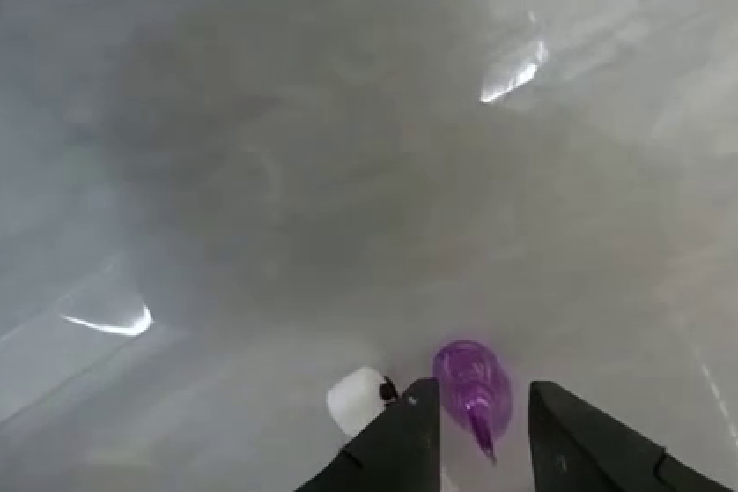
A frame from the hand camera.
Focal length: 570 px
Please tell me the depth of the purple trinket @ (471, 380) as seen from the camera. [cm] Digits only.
12.1
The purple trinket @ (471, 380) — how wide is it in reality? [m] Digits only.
0.015
